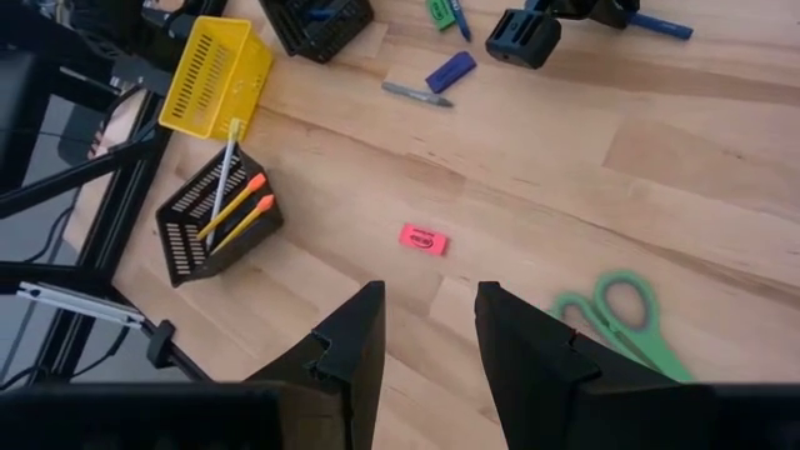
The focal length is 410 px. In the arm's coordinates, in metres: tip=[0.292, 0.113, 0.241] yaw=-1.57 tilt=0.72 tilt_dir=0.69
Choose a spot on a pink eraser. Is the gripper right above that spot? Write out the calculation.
Pink eraser: pixel (425, 240)
Spot straight below the gripper: (561, 298)
Gap right in the image ≈ -0.118 m
Gap up in the image ≈ 0.054 m
Image right, in the arm's axes = (cos(yaw), sin(yaw)) = (cos(-1.57), sin(-1.57)) = (0.001, -1.000)
Image up, in the arm's axes = (-sin(yaw), cos(yaw)) = (1.000, 0.001)
Move = gap right × image right + gap up × image up = -0.118 × (0.001, -1.000) + 0.054 × (1.000, 0.001) = (0.054, 0.118) m
Target = tip + move = (0.292, 0.113) + (0.054, 0.118) = (0.346, 0.231) m
Length of the move = √(0.054² + 0.118²) = 0.130 m
Lined up (within 0.02 m)? 0.130 ≥ 0.02, so no
